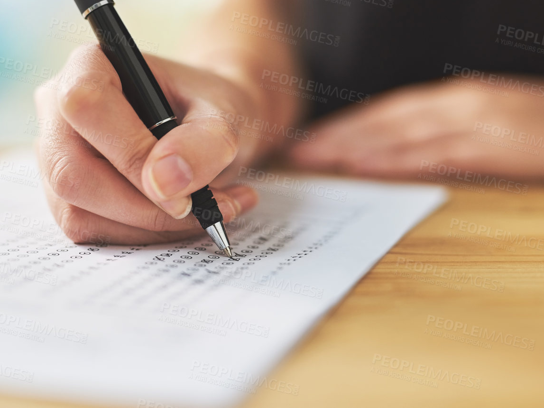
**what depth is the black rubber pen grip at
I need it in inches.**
8.7 inches

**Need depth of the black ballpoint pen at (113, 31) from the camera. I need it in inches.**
8.9 inches

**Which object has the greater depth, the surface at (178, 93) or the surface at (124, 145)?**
the surface at (178, 93)

